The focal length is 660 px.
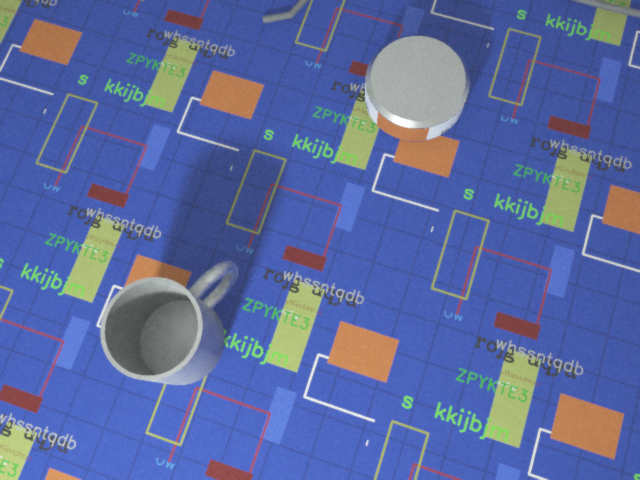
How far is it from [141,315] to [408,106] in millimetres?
268

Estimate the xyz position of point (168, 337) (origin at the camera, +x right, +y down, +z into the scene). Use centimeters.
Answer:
(-12.0, 7.7, 52.1)

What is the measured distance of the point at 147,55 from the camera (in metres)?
0.590

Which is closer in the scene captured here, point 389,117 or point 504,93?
point 389,117

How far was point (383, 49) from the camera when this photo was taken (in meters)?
0.543

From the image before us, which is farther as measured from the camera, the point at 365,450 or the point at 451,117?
the point at 451,117

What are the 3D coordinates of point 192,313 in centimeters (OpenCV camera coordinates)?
(-10.2, 5.9, 52.5)

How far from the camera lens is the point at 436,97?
53.0 cm

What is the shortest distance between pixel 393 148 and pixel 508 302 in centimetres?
15.8

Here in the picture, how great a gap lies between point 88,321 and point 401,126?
0.976 ft

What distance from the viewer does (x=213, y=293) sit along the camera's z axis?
0.508 meters

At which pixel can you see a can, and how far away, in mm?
(416, 87), 533 mm

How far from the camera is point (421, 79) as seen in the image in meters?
0.535

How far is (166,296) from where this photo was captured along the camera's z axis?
50.7cm

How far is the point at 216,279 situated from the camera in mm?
465

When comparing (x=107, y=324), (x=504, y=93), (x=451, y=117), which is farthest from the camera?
(x=504, y=93)

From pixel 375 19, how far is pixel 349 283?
242mm

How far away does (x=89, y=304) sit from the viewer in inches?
21.05
